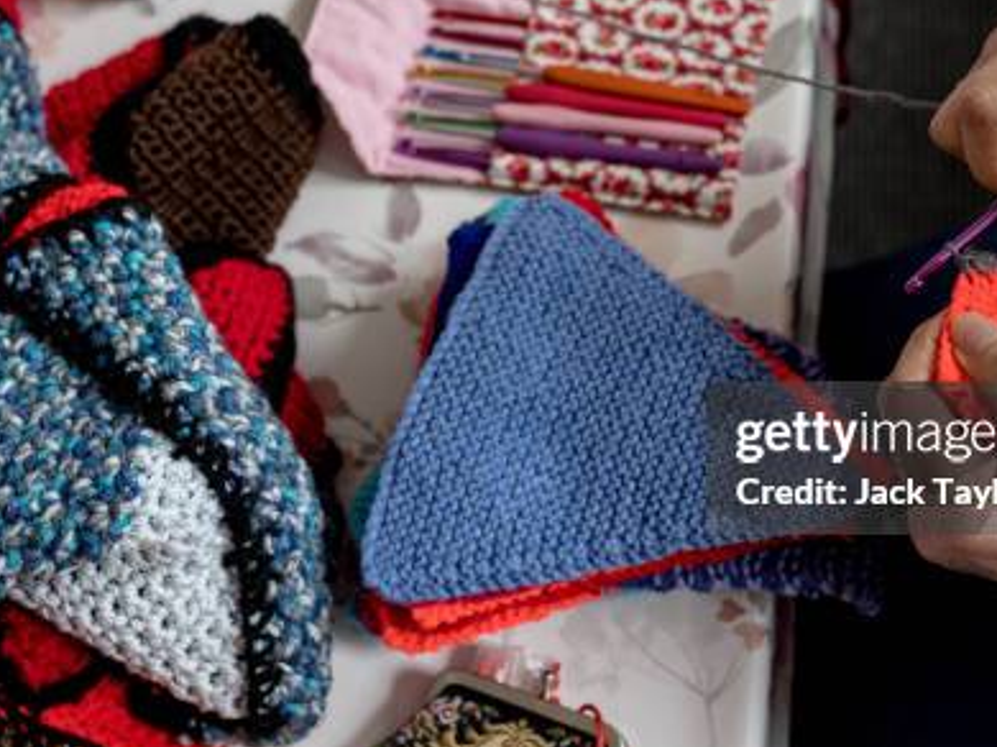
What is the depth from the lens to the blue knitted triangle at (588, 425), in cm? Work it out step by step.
Opposite edges: (552, 196), (552, 585)
Actual size across the view ≈ 19.2 cm
Size in the image = 585 - 196 = 389 px
Focal length ≈ 1360 px
Distance from the camera = focal length * actual size / size in the image = 1360 * 19.2 / 389 = 67.1 cm
